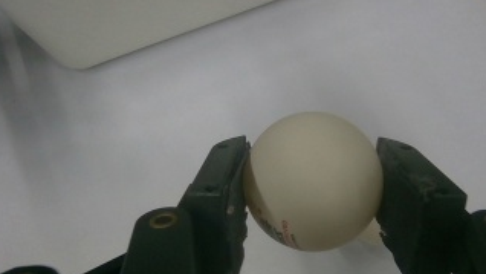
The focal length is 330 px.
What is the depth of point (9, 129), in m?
0.242
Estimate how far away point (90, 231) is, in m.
0.222
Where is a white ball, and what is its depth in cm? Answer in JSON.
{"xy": [312, 169], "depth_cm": 7.2}
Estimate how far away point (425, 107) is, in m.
0.269
